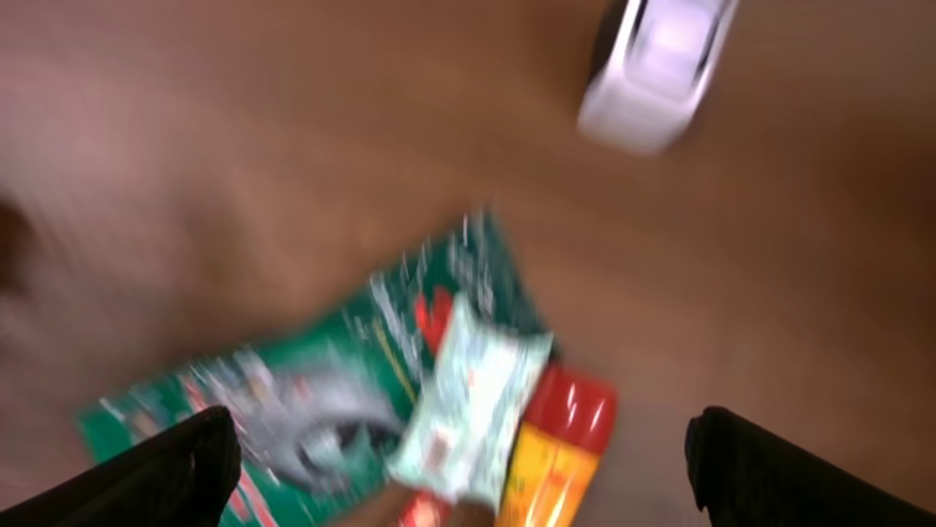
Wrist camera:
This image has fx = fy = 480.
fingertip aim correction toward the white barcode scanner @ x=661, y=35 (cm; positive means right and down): 15, -7
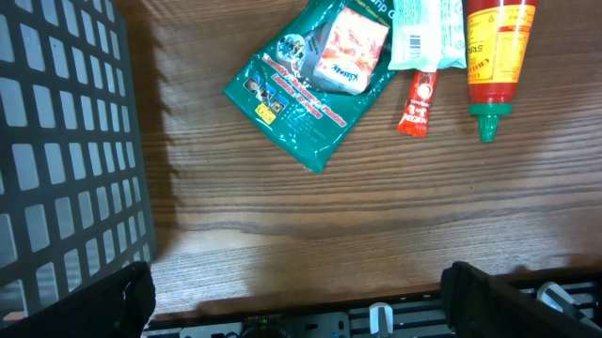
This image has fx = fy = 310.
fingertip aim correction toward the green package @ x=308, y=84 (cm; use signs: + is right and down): 1, -1
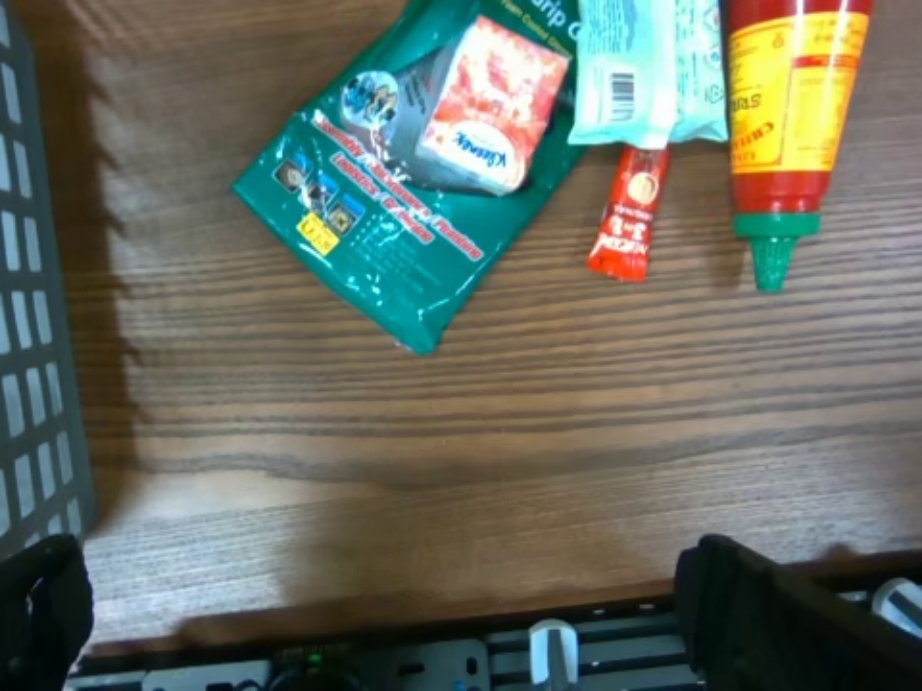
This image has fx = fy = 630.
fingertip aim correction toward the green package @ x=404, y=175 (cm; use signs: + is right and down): 1, -1
